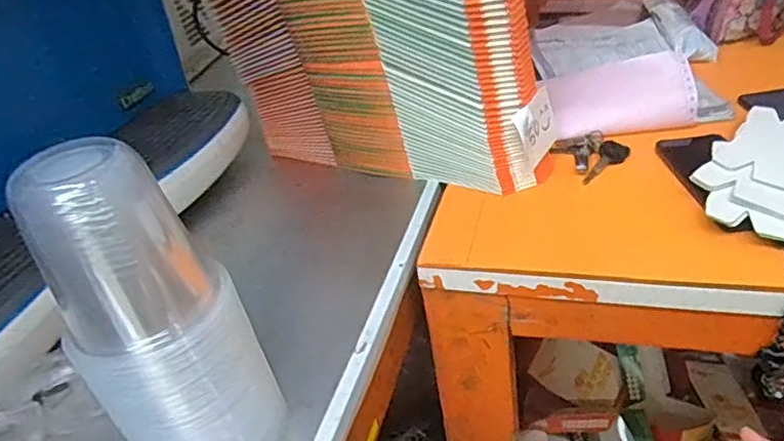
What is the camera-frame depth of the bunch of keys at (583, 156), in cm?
66.6
